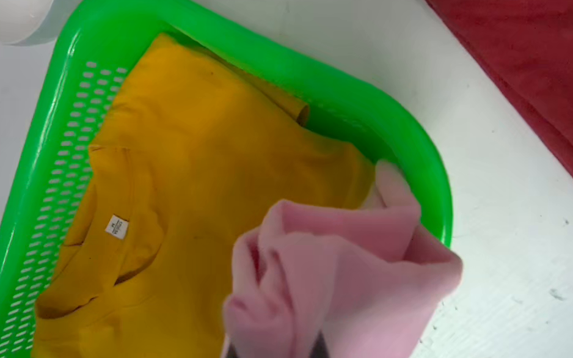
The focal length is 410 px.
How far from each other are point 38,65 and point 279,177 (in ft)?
1.00

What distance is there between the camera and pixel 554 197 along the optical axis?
0.27 m

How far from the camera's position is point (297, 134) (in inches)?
10.21

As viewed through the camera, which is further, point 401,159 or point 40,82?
point 40,82

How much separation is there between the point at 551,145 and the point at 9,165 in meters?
0.49

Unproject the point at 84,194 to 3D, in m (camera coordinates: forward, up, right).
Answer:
(0.330, -0.010, -0.162)

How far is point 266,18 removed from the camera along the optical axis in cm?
31.0

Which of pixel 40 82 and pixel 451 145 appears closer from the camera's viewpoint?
pixel 451 145

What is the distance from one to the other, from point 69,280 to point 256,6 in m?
0.25

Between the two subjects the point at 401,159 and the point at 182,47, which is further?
the point at 182,47

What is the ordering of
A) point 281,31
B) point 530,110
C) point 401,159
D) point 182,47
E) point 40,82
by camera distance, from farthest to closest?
point 40,82 > point 281,31 > point 182,47 > point 530,110 > point 401,159

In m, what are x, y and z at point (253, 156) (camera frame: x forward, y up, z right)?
(0.272, 0.015, -0.022)

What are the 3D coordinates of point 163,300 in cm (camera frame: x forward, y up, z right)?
(30.8, -7.9, -8.9)

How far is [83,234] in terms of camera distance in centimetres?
33.1

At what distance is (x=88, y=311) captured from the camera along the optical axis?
32.5 cm

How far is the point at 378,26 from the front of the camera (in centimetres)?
28.2

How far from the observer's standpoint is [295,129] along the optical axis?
26.0 centimetres

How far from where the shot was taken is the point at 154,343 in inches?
12.33

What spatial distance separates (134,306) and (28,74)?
26.3 centimetres

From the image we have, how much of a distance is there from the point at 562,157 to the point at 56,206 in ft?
1.14

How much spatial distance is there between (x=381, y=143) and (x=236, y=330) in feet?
0.44

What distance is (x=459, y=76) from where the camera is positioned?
0.27 meters

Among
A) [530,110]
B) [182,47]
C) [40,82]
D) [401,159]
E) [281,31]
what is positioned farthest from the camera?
[40,82]
